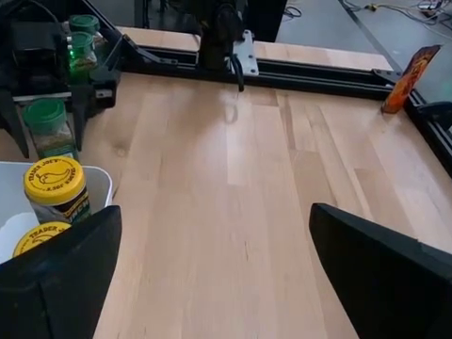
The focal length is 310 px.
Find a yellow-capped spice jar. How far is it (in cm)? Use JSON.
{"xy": [55, 177], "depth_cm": 25.4}
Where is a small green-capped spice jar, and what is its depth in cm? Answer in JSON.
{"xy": [44, 114], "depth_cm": 30.4}
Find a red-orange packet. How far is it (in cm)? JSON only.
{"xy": [423, 56], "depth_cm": 49.6}
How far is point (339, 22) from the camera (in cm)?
299.3
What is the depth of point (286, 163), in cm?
44.6
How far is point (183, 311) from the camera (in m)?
0.30
